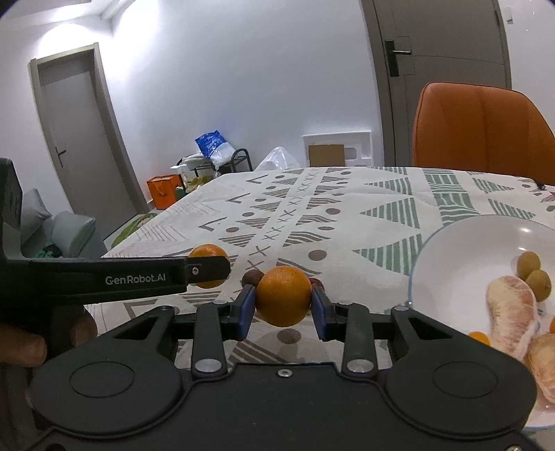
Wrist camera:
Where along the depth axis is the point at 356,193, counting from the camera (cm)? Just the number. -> 36.8
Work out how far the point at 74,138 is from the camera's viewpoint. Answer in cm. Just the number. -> 178.6
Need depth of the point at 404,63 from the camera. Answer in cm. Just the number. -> 118.2
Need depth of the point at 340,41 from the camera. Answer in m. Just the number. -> 1.257
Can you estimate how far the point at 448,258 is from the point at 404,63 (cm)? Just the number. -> 152.5
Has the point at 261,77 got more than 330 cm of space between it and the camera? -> No
